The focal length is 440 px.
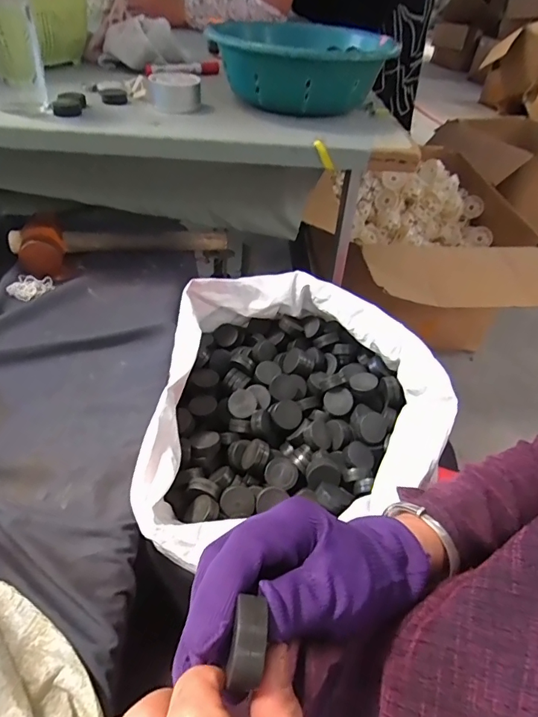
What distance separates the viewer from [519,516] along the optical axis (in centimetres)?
31.7

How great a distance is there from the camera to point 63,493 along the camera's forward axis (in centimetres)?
38.3

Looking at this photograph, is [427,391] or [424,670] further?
[427,391]

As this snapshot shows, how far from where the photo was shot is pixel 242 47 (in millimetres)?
546

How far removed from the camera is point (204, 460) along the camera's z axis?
457 mm

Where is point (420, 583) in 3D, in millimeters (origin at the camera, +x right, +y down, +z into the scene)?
(90, 134, 261)

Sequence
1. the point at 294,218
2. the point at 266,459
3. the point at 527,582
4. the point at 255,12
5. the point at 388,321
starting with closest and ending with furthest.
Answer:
1. the point at 527,582
2. the point at 266,459
3. the point at 388,321
4. the point at 294,218
5. the point at 255,12

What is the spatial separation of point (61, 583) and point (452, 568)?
28.1cm

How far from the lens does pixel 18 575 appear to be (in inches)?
13.04

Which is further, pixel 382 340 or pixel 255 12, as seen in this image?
pixel 255 12

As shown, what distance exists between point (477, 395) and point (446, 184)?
0.620m

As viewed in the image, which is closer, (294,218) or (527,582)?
(527,582)

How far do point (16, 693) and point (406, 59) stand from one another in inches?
67.01

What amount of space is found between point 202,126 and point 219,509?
0.465 meters

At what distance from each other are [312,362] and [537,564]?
1.172 feet

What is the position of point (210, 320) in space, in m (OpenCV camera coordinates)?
(-0.077, -0.051, 0.584)

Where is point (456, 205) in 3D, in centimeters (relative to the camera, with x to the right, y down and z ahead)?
(55.5, -45.3, 129.6)

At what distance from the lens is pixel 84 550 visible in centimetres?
34.8

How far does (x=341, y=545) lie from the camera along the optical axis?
232 millimetres

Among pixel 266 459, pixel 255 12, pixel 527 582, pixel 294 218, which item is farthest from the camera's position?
pixel 255 12

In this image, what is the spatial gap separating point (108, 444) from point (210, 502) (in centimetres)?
11.5

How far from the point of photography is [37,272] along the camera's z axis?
23.05 inches

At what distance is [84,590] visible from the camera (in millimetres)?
329
